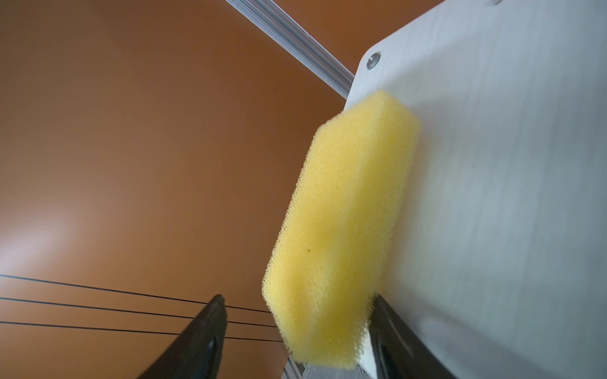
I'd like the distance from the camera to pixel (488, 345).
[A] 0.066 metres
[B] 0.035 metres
A
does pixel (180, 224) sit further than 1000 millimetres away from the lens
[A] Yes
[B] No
B
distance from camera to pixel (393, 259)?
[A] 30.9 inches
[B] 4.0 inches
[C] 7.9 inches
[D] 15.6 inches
B
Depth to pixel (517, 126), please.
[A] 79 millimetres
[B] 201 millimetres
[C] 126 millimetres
A
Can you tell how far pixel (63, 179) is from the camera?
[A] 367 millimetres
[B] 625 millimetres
A
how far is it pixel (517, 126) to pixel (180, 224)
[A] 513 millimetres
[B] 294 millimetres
A
